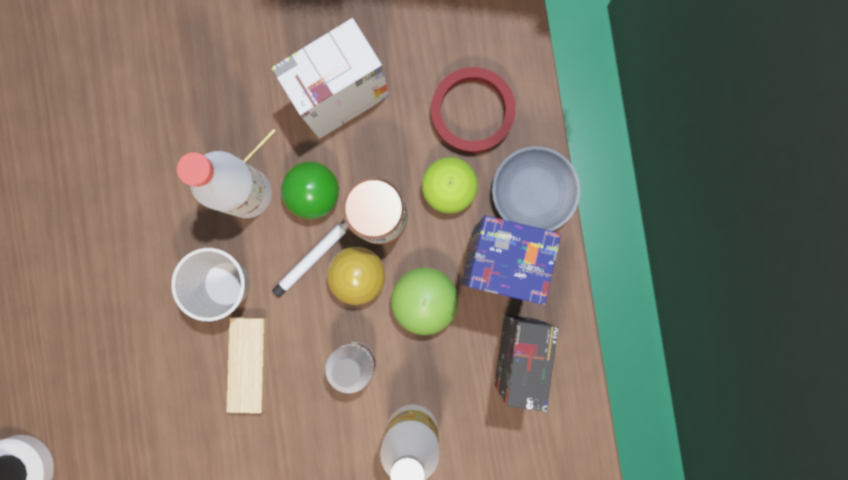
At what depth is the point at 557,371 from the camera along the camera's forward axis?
3.336 ft

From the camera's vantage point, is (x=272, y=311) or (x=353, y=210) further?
(x=272, y=311)

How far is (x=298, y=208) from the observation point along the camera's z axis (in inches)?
38.26

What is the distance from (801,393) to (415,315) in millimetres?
540

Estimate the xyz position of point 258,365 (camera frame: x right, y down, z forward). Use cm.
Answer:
(-19.1, 14.5, 99.4)

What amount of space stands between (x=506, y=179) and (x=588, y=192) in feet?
2.70

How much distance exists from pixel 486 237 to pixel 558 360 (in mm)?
261

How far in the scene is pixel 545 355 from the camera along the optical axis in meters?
0.85

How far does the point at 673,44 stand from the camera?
55.91 inches

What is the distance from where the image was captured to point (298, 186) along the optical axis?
3.157 ft

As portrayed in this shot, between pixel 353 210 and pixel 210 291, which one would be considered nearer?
pixel 353 210

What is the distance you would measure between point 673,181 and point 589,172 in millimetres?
287

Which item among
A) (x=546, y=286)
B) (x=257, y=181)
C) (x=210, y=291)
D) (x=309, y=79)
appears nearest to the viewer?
(x=546, y=286)

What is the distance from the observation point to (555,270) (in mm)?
1022

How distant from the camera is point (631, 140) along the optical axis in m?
1.78

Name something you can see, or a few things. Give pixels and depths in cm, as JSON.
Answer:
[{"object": "ball", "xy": [310, 190], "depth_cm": 96.2}]

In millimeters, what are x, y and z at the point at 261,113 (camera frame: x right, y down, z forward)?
(-195, -152, 1033)

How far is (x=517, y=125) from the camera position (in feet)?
3.38
